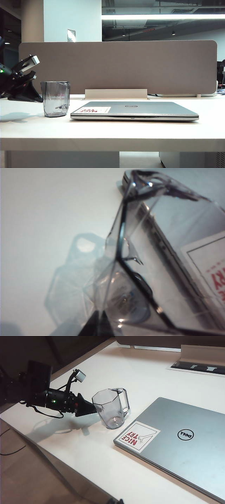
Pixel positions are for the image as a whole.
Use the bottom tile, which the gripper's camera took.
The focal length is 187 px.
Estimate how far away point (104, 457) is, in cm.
50.7
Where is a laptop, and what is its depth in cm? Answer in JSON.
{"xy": [197, 451], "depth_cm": 43.4}
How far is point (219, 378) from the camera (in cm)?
65.7
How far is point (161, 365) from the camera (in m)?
0.81
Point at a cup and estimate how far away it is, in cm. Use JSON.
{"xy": [110, 410], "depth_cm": 54.4}
